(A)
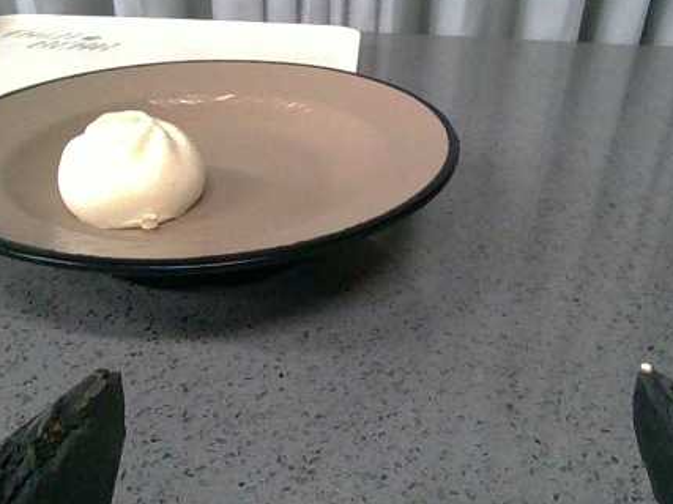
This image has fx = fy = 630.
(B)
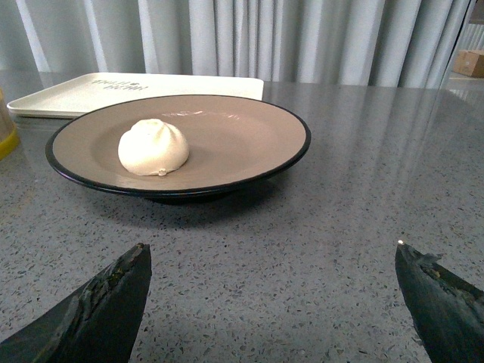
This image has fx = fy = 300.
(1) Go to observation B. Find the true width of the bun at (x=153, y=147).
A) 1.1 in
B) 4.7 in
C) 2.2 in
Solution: C
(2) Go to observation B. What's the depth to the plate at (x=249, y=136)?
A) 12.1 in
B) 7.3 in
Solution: A
